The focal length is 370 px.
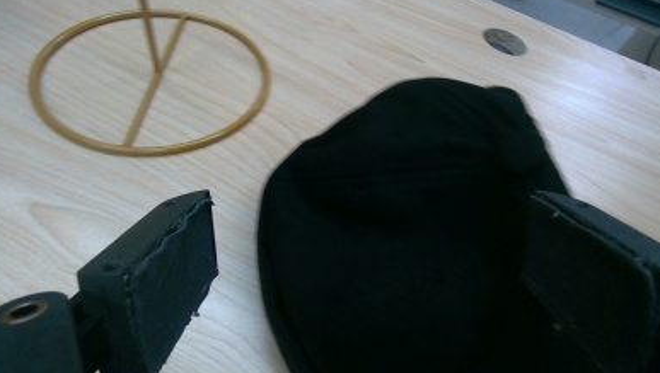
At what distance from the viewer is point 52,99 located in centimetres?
24.4

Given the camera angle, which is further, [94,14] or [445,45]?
[445,45]

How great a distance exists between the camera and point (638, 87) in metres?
0.385

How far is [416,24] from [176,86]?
9.79 inches

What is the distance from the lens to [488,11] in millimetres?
428

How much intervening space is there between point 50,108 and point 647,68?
57.7 centimetres

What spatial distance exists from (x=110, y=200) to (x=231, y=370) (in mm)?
116

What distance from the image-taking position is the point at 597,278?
0.221 ft

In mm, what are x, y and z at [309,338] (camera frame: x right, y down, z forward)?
(-9, 67, 163)

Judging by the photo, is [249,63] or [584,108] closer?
[249,63]

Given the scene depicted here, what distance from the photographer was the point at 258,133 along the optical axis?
25.7cm

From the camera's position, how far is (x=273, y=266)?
0.589 feet

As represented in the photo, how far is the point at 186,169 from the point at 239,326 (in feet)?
0.334

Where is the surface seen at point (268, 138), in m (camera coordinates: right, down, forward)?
(-0.042, -0.033, 0.256)

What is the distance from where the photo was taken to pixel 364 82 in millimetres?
309

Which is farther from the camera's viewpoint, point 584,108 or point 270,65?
point 584,108

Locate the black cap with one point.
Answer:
[420,227]

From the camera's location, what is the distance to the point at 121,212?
0.678 feet
